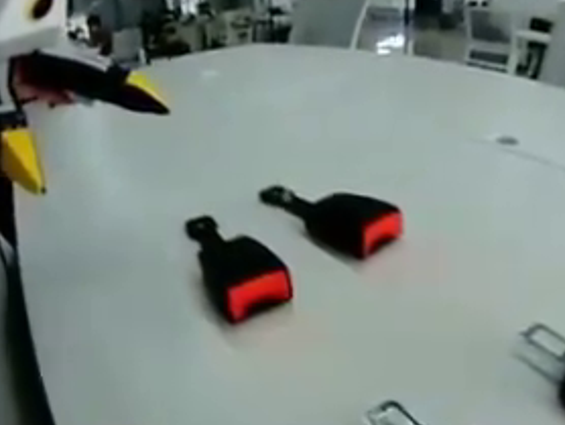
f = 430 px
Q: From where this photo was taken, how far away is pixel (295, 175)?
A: Roughly 48.9 centimetres from the viewpoint.
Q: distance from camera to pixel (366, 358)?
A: Depth: 24.2 centimetres.
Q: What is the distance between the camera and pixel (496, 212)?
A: 38.2 centimetres from the camera.
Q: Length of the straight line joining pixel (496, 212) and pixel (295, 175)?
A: roughly 22.4 centimetres
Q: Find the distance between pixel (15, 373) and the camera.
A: 26.1 centimetres, roughly.
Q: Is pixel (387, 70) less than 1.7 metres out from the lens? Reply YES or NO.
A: YES
